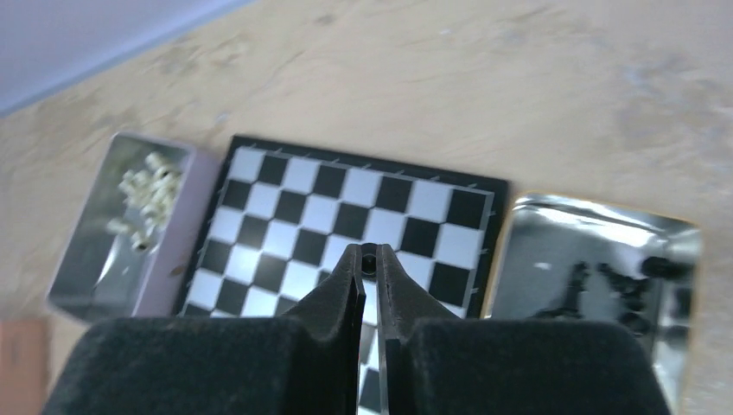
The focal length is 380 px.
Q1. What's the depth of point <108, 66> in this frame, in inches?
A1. That's 19.6 inches.

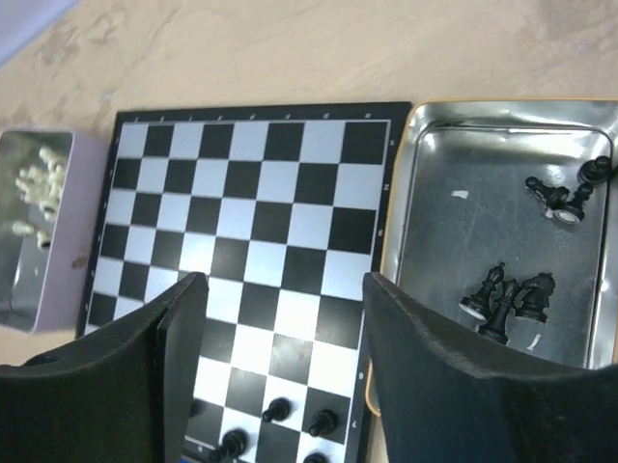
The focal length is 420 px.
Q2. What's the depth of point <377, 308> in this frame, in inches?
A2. That's 4.8 inches.

